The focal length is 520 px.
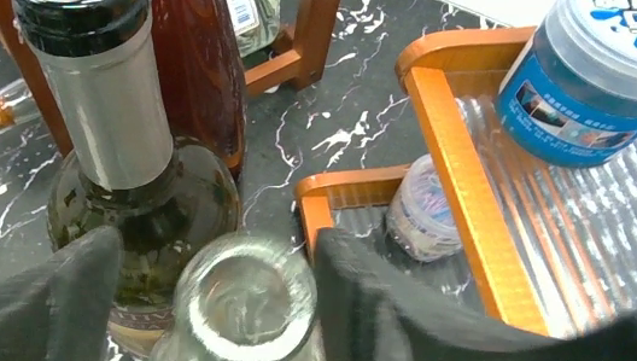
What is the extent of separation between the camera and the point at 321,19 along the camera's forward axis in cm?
41.3

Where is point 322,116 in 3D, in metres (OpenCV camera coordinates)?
(0.002, -0.056, 0.460)

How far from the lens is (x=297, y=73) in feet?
1.461

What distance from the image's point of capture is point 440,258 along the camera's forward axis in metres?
0.404

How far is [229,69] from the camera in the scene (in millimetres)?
243

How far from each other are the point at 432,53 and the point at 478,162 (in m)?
0.061

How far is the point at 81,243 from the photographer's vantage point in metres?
0.118

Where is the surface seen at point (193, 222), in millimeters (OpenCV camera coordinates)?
(-44, 15, 179)

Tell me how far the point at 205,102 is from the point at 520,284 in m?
0.158

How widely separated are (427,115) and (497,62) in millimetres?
55

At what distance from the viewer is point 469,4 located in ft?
1.829

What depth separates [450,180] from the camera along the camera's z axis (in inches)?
9.85

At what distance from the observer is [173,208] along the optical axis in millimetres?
171

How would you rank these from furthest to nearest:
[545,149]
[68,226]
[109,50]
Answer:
[545,149]
[68,226]
[109,50]

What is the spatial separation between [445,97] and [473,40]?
0.106ft

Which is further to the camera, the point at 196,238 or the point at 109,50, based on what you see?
the point at 196,238

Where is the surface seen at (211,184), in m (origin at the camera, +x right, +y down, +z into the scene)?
(-0.039, 0.001, 0.186)

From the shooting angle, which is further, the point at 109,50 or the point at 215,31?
the point at 215,31

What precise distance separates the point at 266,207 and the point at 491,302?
0.705ft

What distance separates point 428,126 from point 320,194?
0.451 feet

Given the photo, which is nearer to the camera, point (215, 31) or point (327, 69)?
point (215, 31)

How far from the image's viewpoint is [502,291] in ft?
0.744

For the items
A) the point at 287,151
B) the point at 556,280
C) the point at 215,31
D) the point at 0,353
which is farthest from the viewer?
the point at 287,151
